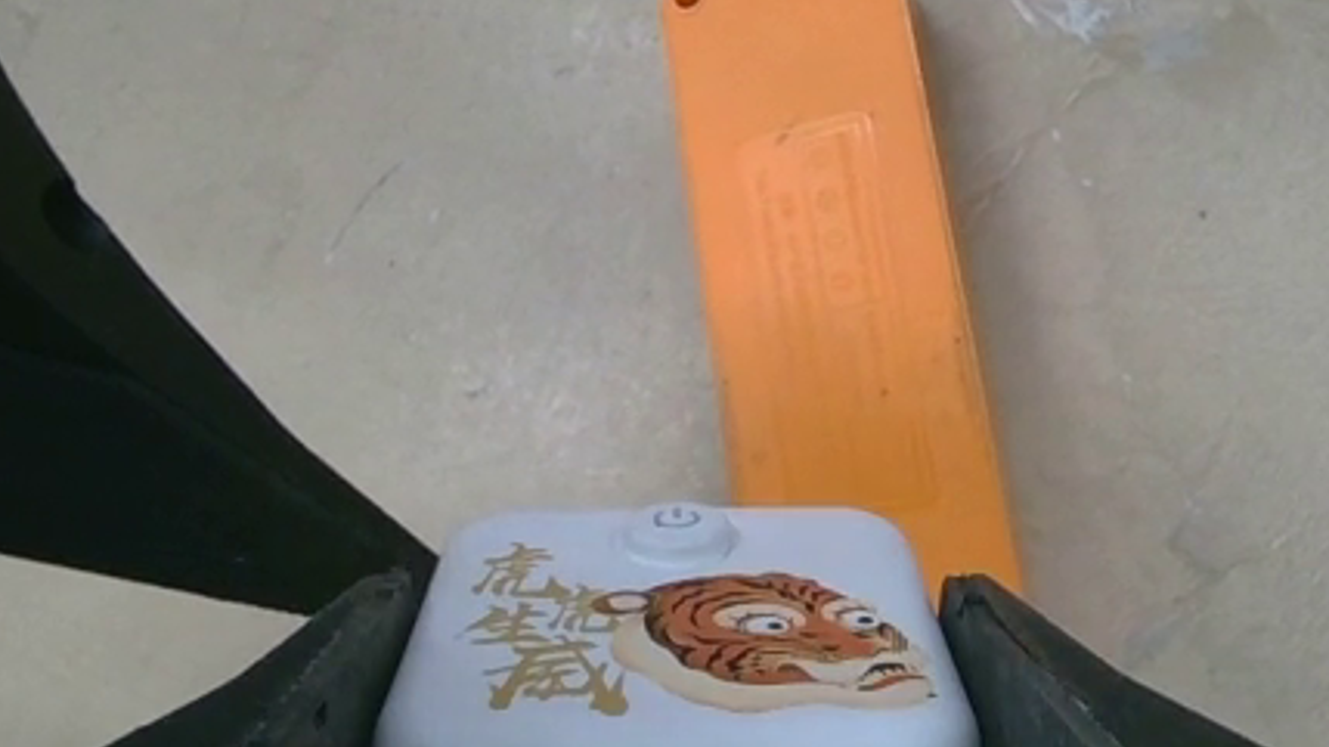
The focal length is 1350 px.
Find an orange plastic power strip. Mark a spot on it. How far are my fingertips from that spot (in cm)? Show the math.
Where the fingertips would meet: at (682, 601), depth ≈ 14.8 cm
Orange plastic power strip: at (834, 296), depth ≈ 25.3 cm
Ahead = object depth − fingertip depth = 25.3 − 14.8 = 10.5 cm
Right of the fingertips ≈ 2.7 cm
Down from the fingertips ≈ -3.9 cm
Total distance = √(ahead² + right² + down²) = √(10.5² + 2.7² + (-3.9)²) = 11.5 cm
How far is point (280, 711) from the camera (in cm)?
10.2
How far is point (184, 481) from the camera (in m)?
0.168
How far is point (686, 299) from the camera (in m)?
0.296
